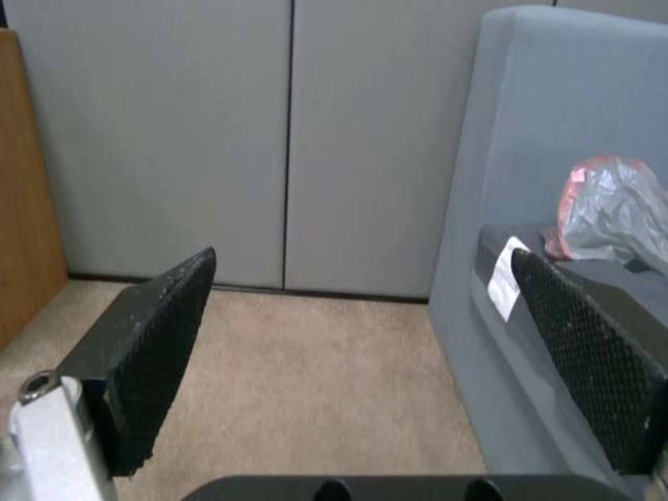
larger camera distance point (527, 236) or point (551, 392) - Point (527, 236)
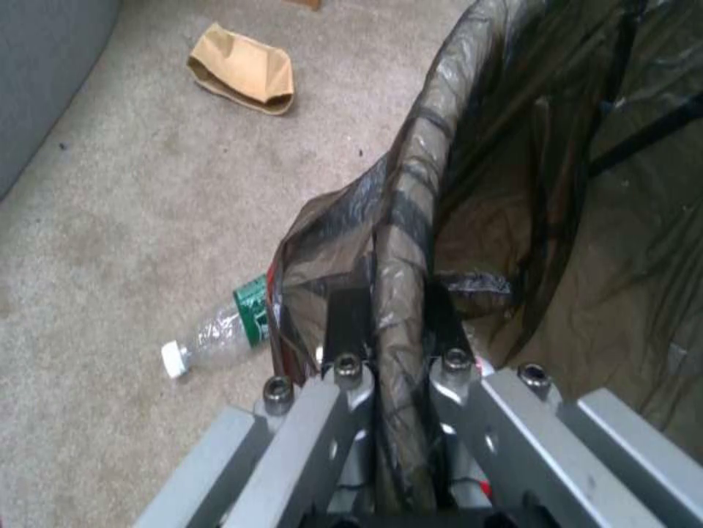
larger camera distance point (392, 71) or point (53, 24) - Point (392, 71)
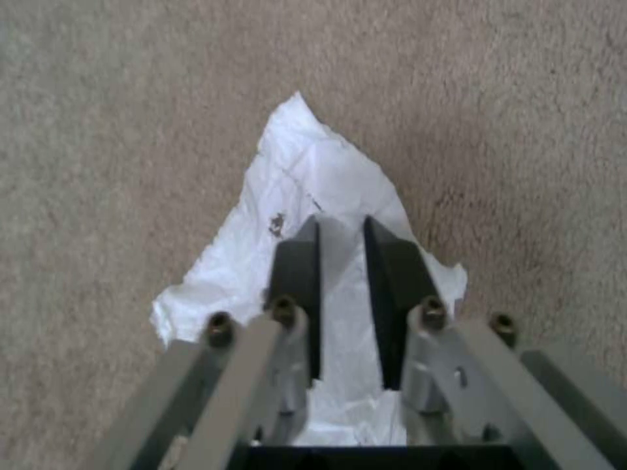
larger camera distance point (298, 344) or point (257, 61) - Point (257, 61)
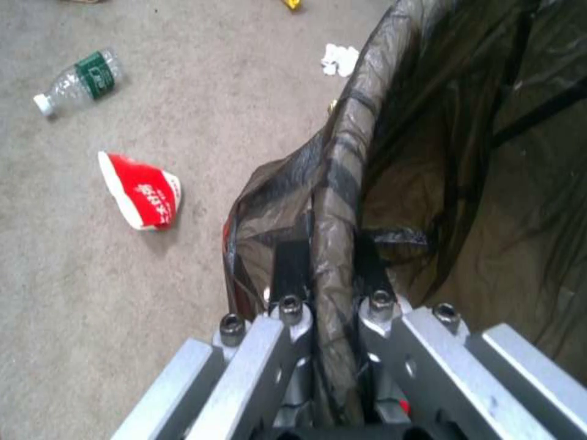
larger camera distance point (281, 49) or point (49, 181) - Point (281, 49)
